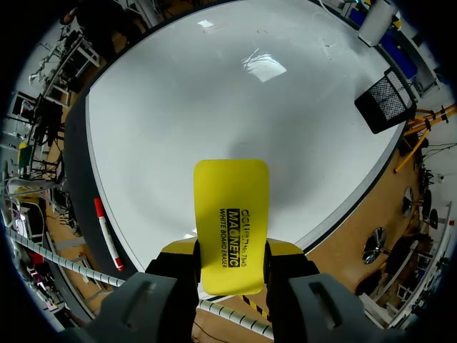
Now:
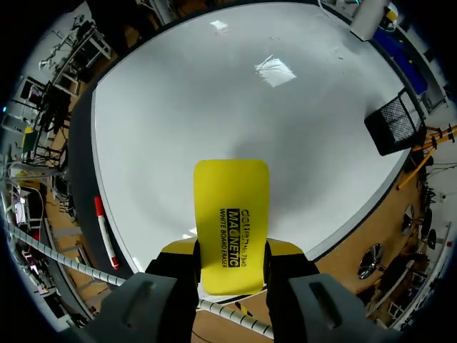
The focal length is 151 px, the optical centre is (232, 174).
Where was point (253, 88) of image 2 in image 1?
[242, 82]
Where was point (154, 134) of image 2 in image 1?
[150, 133]
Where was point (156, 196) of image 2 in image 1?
[155, 193]
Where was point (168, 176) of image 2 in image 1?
[167, 173]
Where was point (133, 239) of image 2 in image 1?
[136, 239]
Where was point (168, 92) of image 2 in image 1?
[160, 92]
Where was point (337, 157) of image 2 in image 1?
[329, 142]
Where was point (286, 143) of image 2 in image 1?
[278, 132]
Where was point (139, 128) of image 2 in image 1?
[135, 129]
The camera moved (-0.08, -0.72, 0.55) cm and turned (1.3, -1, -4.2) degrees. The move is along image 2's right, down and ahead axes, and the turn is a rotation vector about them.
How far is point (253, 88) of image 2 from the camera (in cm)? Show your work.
Same point in image 1: (242, 82)
Lens distortion: too large to triangulate
Depth by eye ≈ 19.4 cm
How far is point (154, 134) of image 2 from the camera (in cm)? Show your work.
Same point in image 1: (150, 133)
Lens distortion: too large to triangulate
Depth by eye ≈ 20.1 cm
